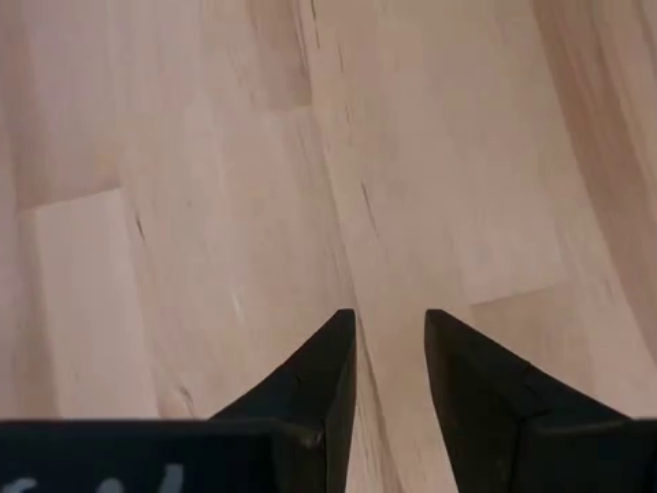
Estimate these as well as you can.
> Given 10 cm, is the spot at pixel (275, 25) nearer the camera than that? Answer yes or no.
No
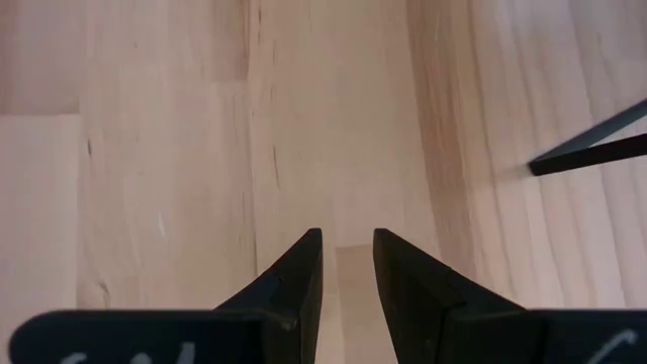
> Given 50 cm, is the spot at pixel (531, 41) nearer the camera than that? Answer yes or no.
Yes
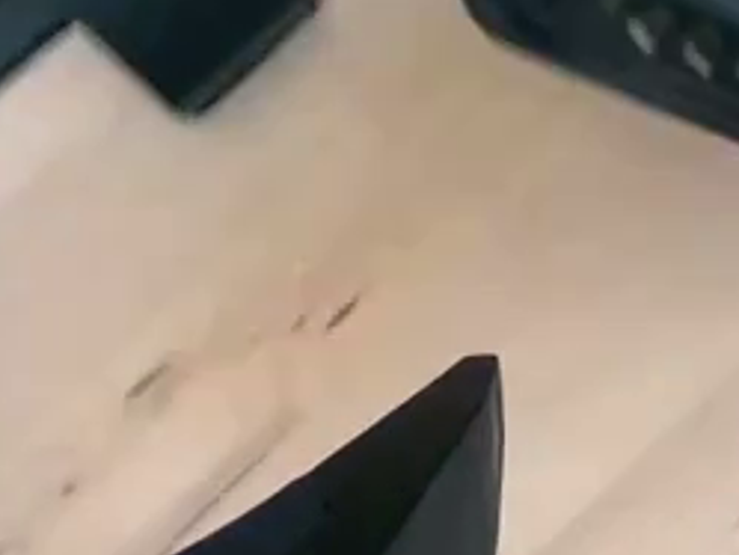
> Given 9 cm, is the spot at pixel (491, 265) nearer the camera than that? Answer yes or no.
No
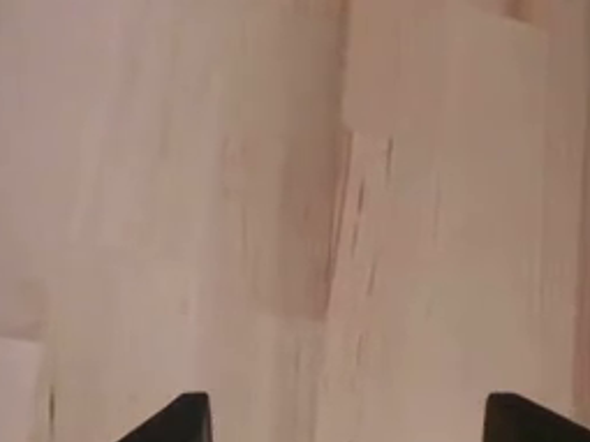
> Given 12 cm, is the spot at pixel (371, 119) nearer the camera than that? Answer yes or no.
No
